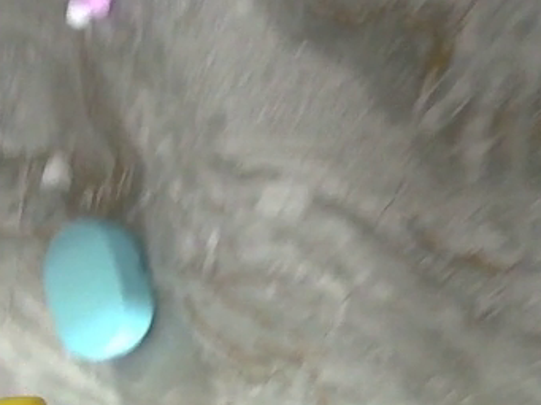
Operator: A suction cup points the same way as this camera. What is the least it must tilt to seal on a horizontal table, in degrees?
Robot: Around 31 degrees.
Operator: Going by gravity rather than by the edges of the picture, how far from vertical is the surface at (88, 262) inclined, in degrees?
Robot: Around 86 degrees.
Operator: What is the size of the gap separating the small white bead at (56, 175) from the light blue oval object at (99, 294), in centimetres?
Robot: Around 4.4 cm.
